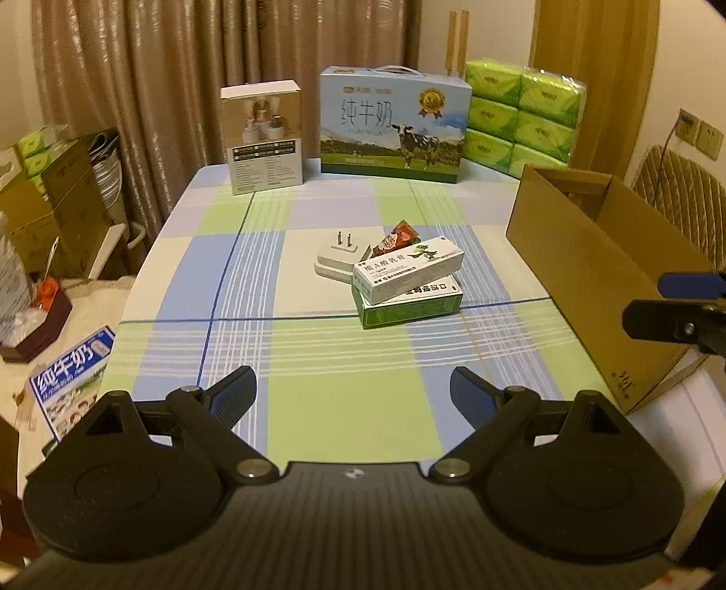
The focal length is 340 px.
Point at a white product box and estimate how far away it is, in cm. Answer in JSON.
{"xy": [381, 277], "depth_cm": 33.5}
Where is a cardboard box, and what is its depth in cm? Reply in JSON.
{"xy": [261, 115], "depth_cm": 48.5}
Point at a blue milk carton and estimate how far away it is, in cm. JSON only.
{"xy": [394, 120], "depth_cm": 55.4}
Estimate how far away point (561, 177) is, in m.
0.427
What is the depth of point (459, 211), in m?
0.554
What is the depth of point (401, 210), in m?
0.545
